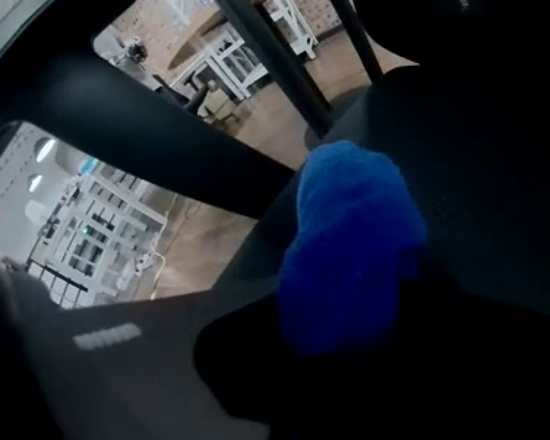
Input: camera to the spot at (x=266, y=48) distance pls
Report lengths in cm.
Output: about 31.9 cm
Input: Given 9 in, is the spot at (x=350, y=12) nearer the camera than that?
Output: no
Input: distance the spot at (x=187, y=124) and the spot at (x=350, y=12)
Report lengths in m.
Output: about 0.875 m
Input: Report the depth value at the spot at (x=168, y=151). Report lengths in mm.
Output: about 151 mm
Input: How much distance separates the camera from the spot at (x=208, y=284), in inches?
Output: about 45.5 in
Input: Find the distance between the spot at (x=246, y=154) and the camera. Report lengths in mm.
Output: about 178 mm
